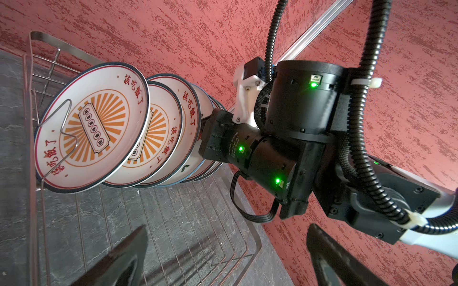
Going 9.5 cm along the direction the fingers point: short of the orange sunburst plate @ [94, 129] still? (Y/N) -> Y
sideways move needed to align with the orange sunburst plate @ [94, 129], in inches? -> left 7.2 in
